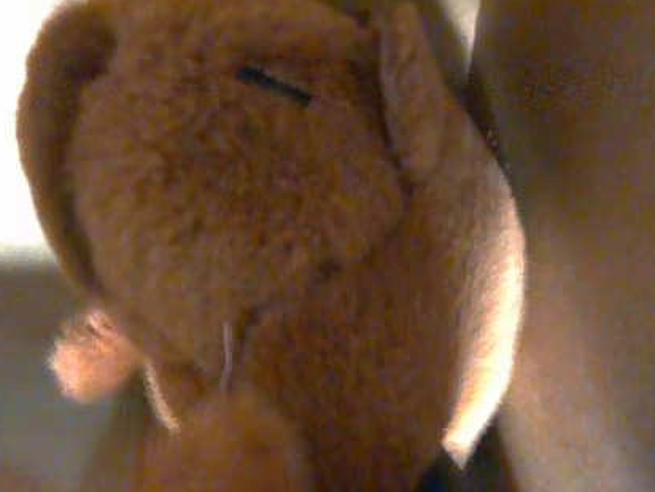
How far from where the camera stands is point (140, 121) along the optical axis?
0.08m

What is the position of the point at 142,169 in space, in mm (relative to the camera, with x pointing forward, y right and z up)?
(79, -29, 12)

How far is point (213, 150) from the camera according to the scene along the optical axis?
79 mm

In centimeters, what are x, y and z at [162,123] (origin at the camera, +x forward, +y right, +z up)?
(7.9, -2.5, 1.9)

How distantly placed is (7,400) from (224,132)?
4.83 inches

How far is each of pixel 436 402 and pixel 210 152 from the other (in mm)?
49

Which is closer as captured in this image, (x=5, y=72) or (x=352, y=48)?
(x=352, y=48)

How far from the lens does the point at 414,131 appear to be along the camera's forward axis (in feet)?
0.26

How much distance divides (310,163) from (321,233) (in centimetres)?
1.1

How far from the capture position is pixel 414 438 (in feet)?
0.25

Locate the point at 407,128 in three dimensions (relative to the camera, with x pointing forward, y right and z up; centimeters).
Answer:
(7.8, 1.2, 1.8)

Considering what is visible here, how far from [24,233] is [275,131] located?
0.287 feet

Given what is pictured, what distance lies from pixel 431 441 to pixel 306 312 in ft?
0.09

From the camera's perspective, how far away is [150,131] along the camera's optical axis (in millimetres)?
78

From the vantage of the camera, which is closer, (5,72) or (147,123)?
(147,123)

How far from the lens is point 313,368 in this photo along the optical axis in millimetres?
71

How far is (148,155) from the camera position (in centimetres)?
7.9

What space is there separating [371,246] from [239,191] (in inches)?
0.84

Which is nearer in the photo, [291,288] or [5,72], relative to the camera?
[291,288]

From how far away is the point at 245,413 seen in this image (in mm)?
69

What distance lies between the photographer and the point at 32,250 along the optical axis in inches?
5.20
